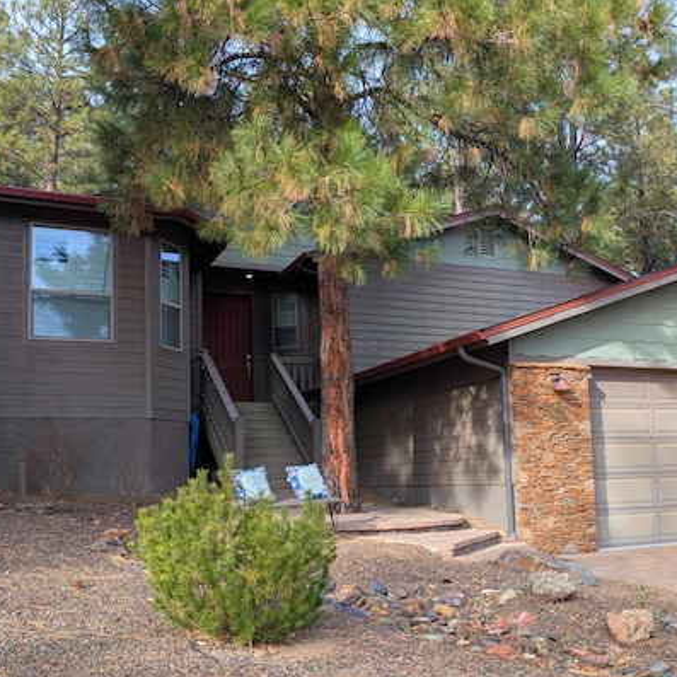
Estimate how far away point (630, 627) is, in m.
4.809
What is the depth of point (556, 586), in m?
5.637
